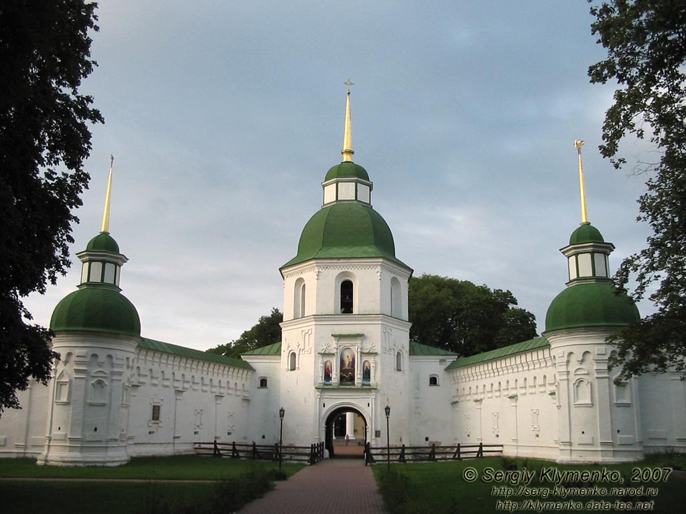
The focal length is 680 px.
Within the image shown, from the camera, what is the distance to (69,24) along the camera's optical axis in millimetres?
14930

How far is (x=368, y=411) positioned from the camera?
36.5m

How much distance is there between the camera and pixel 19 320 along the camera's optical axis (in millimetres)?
15719

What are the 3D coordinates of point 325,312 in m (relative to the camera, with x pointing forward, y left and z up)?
(38.12, 0.96, -3.15)

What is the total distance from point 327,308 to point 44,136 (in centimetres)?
2421

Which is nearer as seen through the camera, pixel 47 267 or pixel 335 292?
pixel 47 267

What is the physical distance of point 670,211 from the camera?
15.4 metres

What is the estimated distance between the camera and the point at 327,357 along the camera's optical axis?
37.5 metres

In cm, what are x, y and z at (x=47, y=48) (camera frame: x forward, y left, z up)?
(1309, 570, 403)

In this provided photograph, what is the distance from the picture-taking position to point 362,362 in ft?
122

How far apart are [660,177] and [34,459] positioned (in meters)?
26.6

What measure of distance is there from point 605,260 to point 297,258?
18.4 m

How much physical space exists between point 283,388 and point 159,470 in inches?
563

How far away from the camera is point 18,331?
1555 centimetres

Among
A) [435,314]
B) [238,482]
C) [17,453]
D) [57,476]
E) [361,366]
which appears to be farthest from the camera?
[435,314]

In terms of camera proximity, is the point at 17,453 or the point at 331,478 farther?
the point at 17,453

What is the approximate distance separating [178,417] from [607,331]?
810 inches

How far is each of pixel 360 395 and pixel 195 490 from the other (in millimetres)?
19596

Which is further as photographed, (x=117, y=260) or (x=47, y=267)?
(x=117, y=260)

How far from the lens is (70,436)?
27.5 meters

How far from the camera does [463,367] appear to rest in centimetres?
3772

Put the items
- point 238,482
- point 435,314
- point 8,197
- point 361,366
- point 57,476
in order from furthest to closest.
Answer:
point 435,314, point 361,366, point 57,476, point 238,482, point 8,197

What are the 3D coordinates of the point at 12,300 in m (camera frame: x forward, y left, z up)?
(15.58, 7.61, -1.01)
